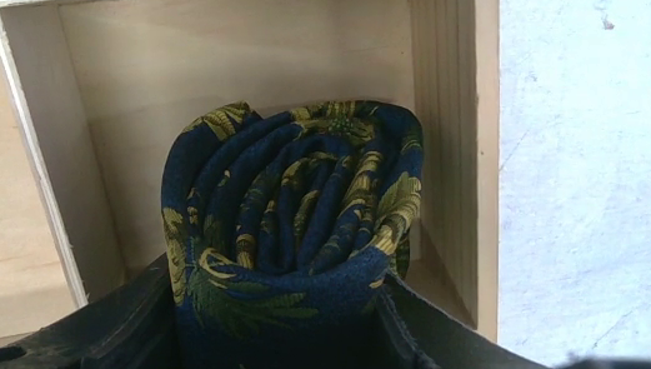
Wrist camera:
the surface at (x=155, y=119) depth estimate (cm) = 17
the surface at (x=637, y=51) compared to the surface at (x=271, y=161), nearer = surface at (x=271, y=161)
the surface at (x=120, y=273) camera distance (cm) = 17
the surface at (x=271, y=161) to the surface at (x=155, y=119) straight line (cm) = 5
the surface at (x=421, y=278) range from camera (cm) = 18
